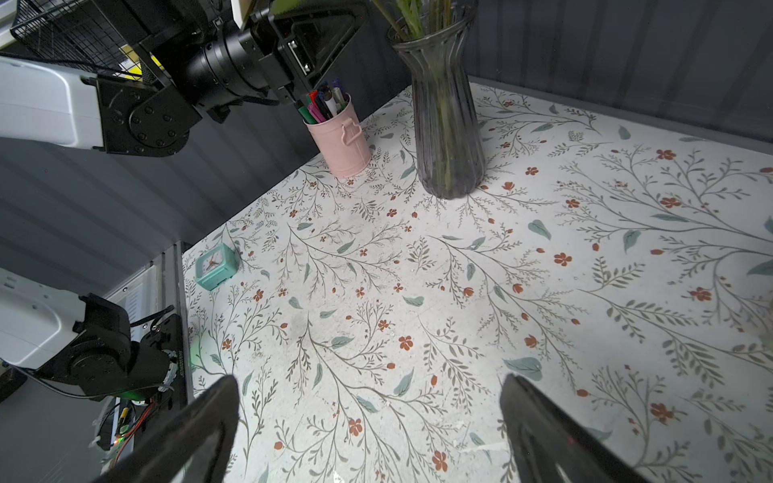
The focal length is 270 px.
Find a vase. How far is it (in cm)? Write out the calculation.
Position in the image: (449, 151)
Endpoints: (432, 33), (443, 198)
Size in the image = sqrt((443 - 432)**2 + (198 - 33)**2) = 165 px
True size ~ 20.0 cm
Distance = focal length * true size / size in the image = 270 * 20.0 / 165 = 32.7 cm
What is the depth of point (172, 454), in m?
0.065
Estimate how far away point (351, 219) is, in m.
0.466
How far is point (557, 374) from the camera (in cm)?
25.1
